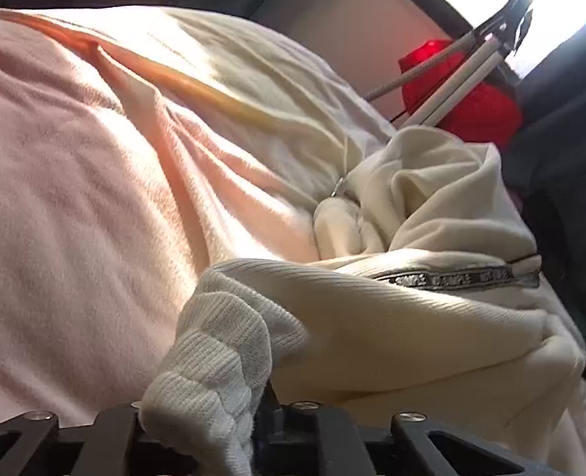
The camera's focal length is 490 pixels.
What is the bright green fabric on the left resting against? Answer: The fabric on the left isn't green; it's pinkish.
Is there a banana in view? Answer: No, there's no banana in view.
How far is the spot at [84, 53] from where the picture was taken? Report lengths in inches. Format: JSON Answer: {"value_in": 12.1}
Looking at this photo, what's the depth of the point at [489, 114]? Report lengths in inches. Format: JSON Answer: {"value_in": 50.6}
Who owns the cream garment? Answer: The photo can't show who owns it.
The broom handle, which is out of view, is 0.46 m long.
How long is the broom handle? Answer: 0.46 m
